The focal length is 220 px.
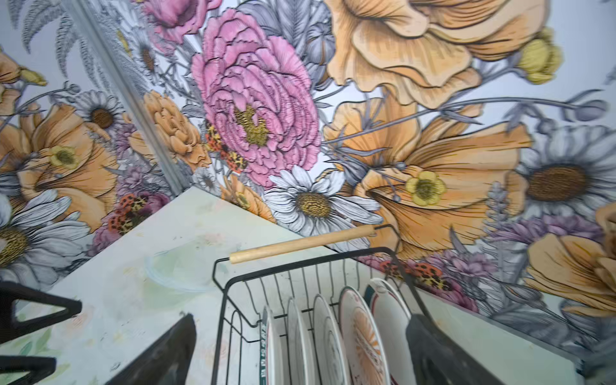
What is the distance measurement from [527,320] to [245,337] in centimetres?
55.2

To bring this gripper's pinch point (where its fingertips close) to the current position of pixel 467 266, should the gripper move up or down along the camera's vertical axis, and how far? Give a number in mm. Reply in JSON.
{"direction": "down", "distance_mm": 58}

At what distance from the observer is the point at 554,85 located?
223 millimetres

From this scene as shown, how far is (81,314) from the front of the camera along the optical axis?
0.534 m

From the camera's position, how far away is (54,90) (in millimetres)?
556

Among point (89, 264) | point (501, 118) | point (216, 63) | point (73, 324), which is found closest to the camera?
point (501, 118)

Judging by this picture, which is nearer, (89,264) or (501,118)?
(501,118)

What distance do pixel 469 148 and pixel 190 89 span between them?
1.964 ft

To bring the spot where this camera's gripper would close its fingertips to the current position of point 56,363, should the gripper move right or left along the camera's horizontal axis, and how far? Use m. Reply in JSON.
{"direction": "left", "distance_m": 0.238}

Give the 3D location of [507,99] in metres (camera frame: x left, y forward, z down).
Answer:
(-0.236, 0.248, -0.113)

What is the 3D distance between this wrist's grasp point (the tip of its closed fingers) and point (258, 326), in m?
0.435

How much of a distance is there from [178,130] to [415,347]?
0.788m

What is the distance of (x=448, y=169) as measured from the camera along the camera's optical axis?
0.324 m

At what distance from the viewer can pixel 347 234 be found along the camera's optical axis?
1.209 feet

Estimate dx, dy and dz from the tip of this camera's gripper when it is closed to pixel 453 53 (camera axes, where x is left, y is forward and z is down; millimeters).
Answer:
(-176, 156, -214)

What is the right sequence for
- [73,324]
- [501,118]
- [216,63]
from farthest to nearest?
[73,324] → [216,63] → [501,118]

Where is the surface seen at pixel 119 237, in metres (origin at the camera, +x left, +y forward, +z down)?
(0.654, 0.771, 0.111)

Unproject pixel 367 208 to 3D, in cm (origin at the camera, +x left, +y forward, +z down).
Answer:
(-13.8, 45.2, 0.8)

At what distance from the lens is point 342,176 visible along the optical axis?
0.439m

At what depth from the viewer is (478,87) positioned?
254 mm

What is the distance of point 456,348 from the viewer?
66 mm

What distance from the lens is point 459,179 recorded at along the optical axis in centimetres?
32.3

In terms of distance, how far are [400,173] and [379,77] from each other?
14.7cm

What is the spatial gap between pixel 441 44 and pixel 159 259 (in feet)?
2.513

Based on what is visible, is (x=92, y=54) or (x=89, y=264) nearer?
(x=92, y=54)

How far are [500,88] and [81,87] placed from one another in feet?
3.027
